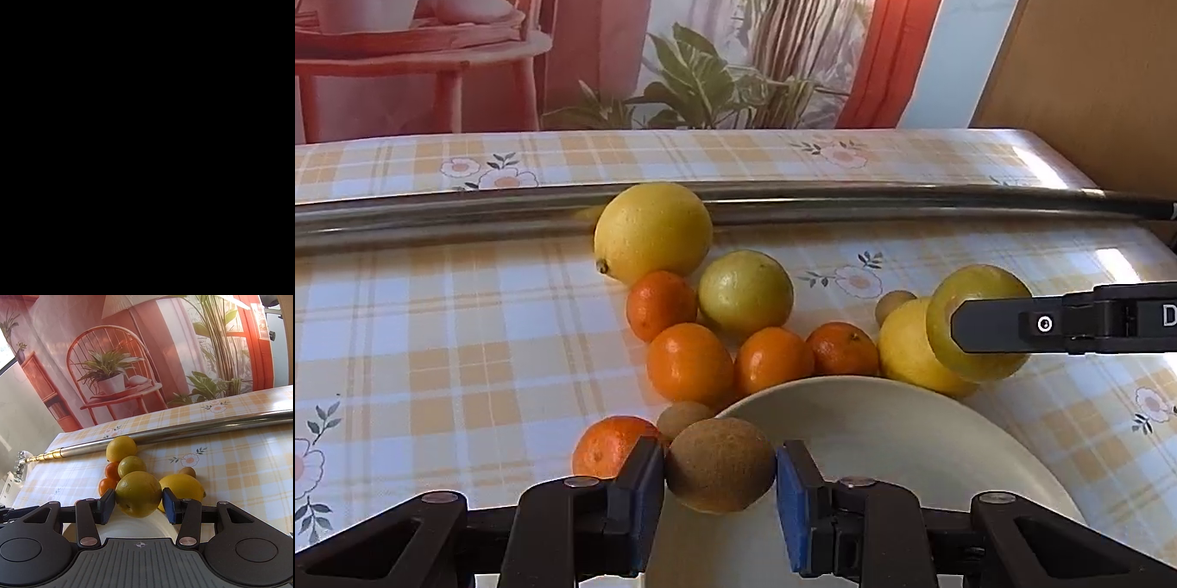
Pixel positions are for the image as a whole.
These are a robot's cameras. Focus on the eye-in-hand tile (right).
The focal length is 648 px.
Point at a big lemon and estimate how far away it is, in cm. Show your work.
Location: (653, 230)
Opposite edges: (592, 242), (712, 222)
Size in pixels = √((712 − 592)² + (242 − 222)²) = 122 px
Real size ≈ 6.1 cm
Depth = focal length × real size / size in pixels = 648 × 6.1 / 122 = 32.4 cm
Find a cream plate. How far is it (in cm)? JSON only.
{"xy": [900, 438], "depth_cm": 28.3}
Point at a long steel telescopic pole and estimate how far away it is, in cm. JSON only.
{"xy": [574, 217], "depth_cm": 35.3}
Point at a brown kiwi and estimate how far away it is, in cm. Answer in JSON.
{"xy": [720, 463], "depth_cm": 14.2}
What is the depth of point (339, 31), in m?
0.59
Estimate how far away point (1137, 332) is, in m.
0.15
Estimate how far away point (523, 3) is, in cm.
65.0
